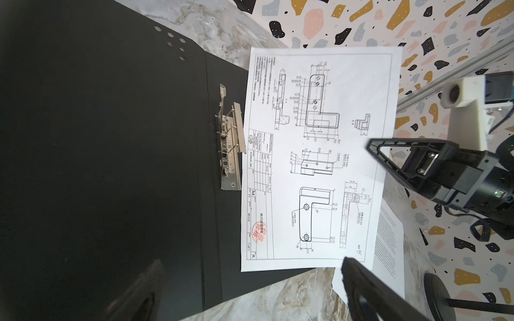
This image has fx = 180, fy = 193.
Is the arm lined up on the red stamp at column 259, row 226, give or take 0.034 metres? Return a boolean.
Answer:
false
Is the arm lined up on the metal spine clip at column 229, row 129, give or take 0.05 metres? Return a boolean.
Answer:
true
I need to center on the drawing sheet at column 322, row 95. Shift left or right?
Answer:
right
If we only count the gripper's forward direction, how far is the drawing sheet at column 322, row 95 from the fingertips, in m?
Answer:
roughly 0.214 metres
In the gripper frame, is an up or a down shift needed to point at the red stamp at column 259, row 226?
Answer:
down
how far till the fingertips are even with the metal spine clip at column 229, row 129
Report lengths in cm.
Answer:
roughly 17.7 centimetres
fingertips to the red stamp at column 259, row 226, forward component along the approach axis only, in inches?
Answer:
roughly 4.2 inches
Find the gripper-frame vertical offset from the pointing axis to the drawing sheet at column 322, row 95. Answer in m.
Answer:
up 0.060 metres
